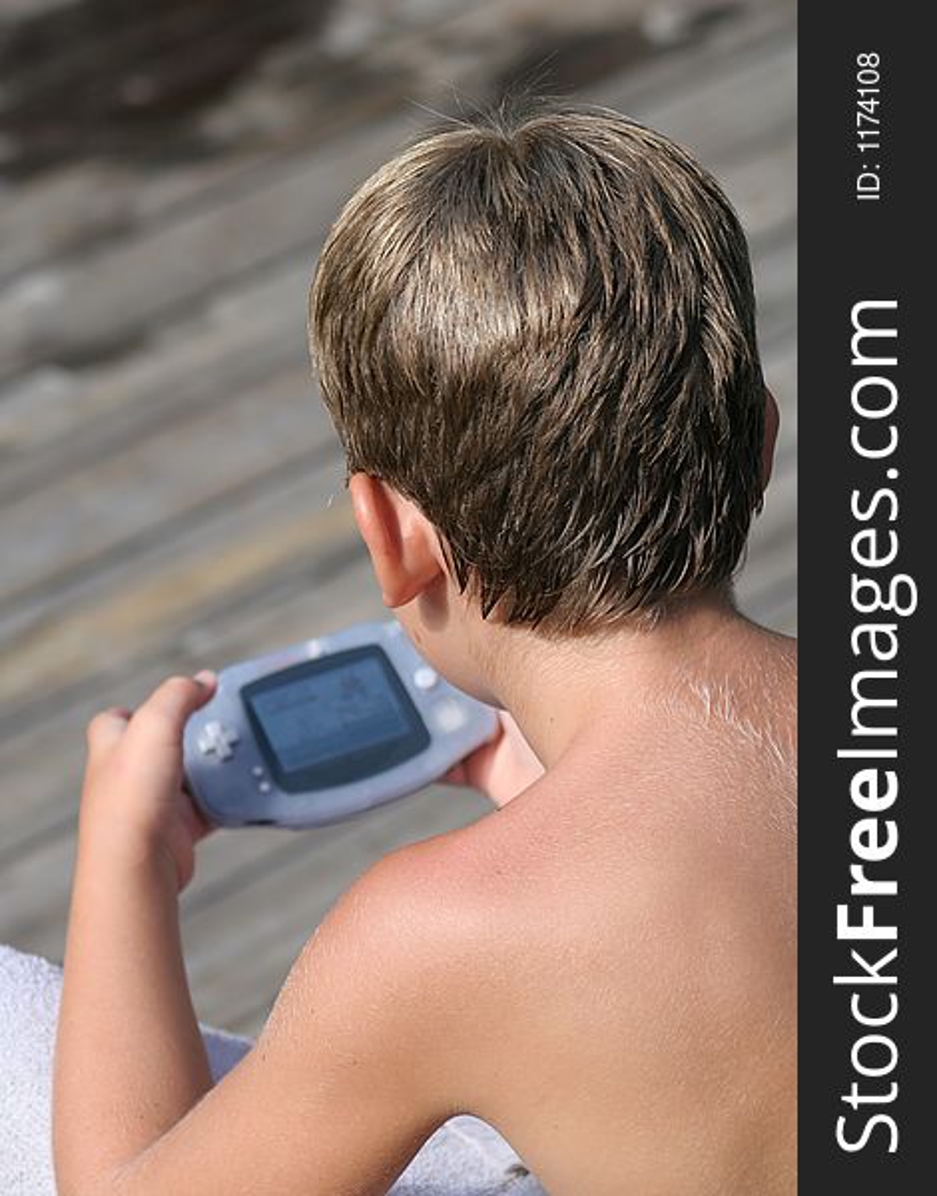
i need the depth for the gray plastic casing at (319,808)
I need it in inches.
54.4
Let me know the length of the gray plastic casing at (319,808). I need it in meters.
0.130
